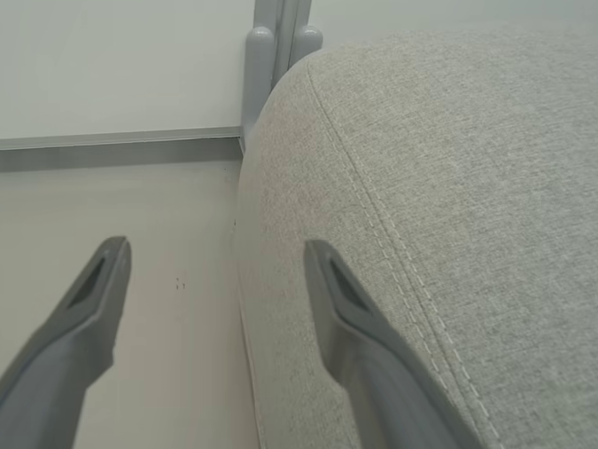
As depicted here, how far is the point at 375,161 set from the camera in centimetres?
22.8

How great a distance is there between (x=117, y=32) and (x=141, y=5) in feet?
0.15

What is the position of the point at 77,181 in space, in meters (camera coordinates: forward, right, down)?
(0.626, -0.344, -0.068)

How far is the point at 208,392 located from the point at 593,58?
0.41 m

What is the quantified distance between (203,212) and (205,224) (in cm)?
2.6

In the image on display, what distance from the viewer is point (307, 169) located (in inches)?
10.07

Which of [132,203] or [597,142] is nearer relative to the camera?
[597,142]

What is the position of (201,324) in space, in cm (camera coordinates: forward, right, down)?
(49.9, -11.3, 11.8)

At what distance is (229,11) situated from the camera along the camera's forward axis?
0.54m

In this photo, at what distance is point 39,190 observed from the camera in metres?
0.60

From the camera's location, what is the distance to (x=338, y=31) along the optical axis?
59.5 cm

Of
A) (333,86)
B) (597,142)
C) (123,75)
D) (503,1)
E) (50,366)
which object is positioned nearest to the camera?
(50,366)

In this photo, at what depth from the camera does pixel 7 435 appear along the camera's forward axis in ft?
0.18

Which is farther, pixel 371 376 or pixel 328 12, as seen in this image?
pixel 328 12

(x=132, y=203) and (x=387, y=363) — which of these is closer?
(x=387, y=363)

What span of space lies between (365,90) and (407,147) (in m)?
0.06

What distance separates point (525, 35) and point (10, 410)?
0.34 meters

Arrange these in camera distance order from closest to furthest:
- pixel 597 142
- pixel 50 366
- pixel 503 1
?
pixel 50 366 < pixel 597 142 < pixel 503 1

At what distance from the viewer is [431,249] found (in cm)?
18.8

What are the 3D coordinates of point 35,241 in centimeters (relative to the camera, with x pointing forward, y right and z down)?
(53.3, -35.6, 2.5)

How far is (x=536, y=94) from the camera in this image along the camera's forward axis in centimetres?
24.6

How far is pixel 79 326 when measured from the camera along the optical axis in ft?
0.25

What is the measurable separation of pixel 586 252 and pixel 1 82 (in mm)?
630
